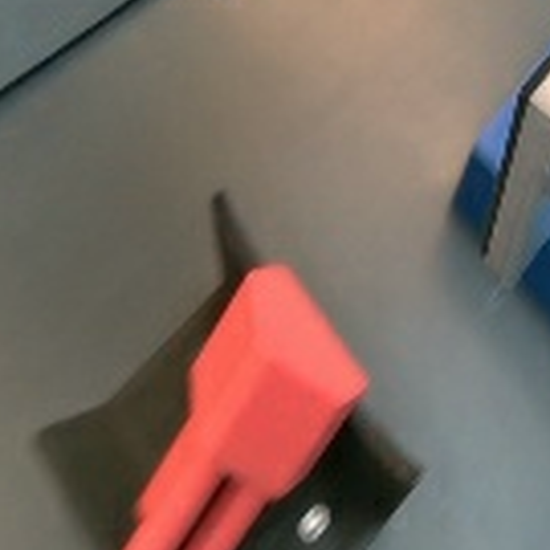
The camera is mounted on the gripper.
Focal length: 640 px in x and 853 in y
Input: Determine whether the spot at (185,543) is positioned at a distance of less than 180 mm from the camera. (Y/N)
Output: N
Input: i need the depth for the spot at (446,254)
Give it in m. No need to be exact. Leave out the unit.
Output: 0.35
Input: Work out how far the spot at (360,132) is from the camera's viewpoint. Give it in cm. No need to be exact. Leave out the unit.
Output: 37
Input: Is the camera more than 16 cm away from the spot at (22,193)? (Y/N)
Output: Y
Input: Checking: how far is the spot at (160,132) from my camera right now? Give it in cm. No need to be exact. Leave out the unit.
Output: 37
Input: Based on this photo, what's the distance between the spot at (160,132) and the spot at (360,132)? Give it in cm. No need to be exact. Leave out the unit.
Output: 12
